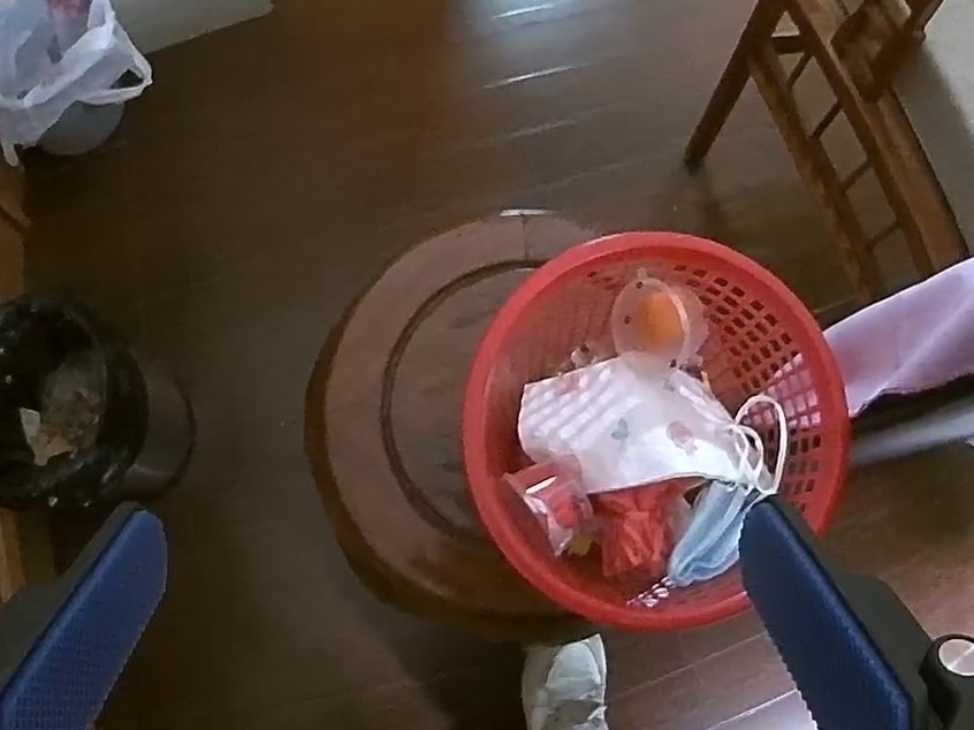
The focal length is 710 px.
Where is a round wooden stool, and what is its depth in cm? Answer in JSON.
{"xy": [392, 366], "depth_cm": 54.0}
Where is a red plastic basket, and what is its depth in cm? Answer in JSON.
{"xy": [769, 346], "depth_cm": 37.7}
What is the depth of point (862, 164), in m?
0.619
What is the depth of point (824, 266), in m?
0.971
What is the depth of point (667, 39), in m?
1.136
